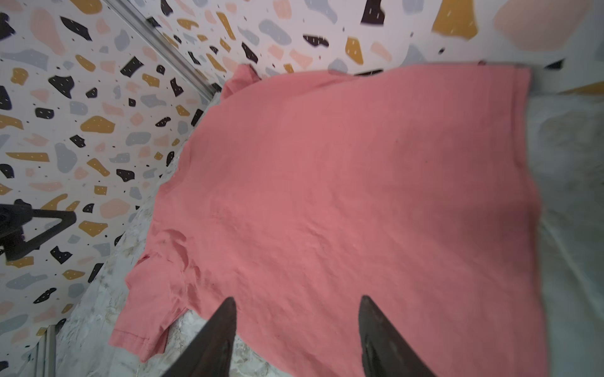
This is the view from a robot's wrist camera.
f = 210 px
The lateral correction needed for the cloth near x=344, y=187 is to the right.
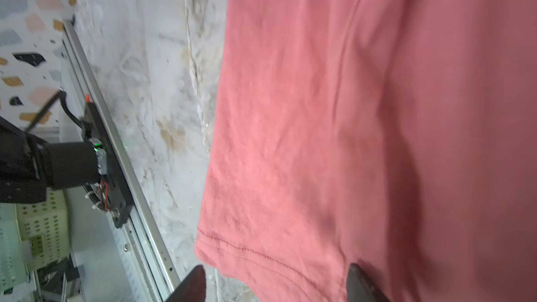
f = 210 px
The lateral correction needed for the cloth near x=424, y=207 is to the right.
